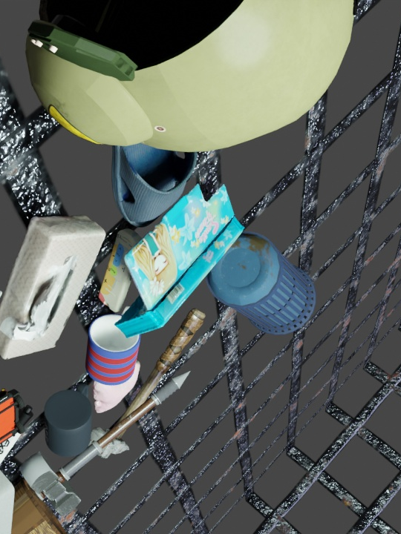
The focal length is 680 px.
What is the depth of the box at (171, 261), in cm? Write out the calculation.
Edges: (229, 195), (115, 325)
Actual size parallel to the image plane ~ 23.8 cm
Size in the image = sqrt((229 - 115)**2 + (325 - 195)**2) = 173 px
Distance = focal length * actual size / size in the image = 680 * 23.8 / 173 = 93.5 cm
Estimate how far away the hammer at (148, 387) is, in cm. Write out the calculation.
Edges: (201, 311), (100, 451)
Actual size parallel to the image plane ~ 31.2 cm
Size in the image = sqrt((201 - 100)**2 + (451 - 311)**2) = 173 px
Distance = focal length * actual size / size in the image = 680 * 31.2 / 173 = 122.6 cm
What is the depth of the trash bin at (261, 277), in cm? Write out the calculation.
Edges: (224, 254), (307, 322)
Actual size parallel to the image plane ~ 18.7 cm
Size in the image = sqrt((307 - 224)**2 + (322 - 254)**2) = 107 px
Distance = focal length * actual size / size in the image = 680 * 18.7 / 107 = 118.8 cm
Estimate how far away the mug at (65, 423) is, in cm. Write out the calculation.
Edges: (68, 389), (68, 457)
Actual size parallel to the image plane ~ 10.4 cm
Size in the image = 457 - 389 = 68 px
Distance = focal length * actual size / size in the image = 680 * 10.4 / 68 = 104.0 cm
